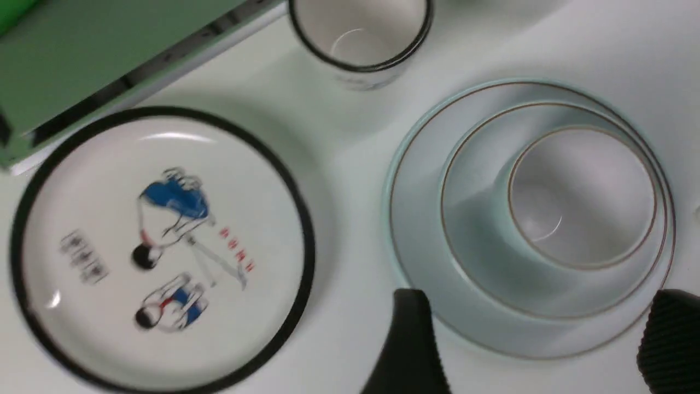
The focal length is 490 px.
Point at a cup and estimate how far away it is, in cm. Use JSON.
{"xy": [363, 36], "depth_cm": 32.4}
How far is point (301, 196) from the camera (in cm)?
29.6
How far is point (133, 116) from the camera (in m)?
0.30
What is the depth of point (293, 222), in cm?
30.0
